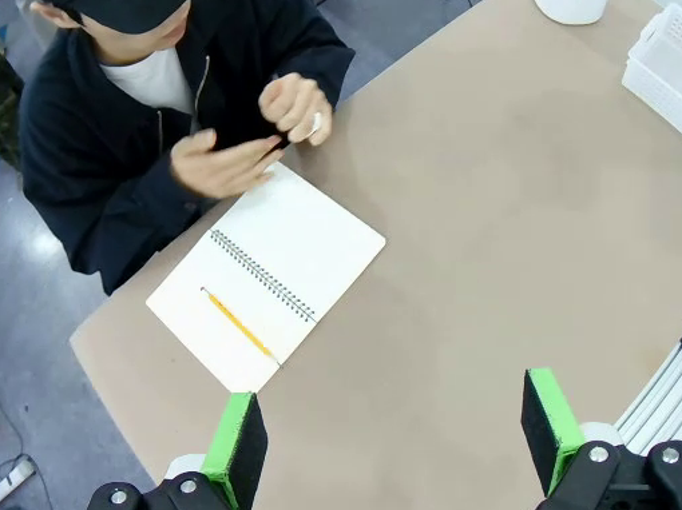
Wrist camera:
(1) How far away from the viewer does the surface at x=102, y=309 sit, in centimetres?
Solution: 66.4 centimetres.
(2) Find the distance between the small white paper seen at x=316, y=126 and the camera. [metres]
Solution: 0.592 metres.
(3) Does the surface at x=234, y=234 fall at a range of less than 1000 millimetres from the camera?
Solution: Yes.
